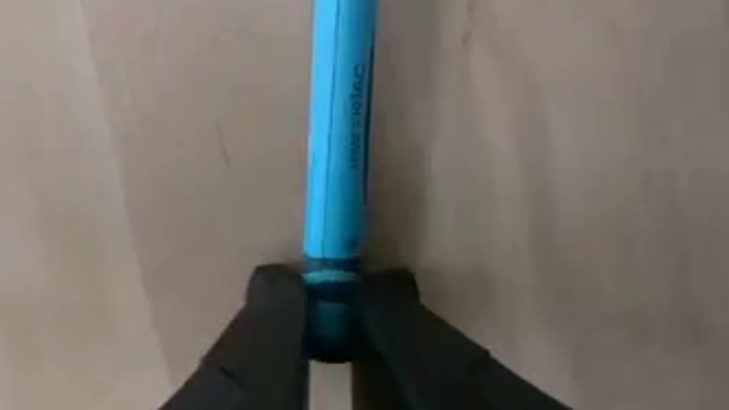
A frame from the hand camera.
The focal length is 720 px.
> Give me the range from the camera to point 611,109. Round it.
10 cm from the camera.
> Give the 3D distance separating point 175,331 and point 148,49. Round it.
approx 4 cm
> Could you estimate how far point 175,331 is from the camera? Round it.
About 10 cm from the camera.
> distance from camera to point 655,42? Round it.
The depth is 9 cm.
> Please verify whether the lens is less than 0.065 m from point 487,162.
no
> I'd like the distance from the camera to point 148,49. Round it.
Close to 9 cm.
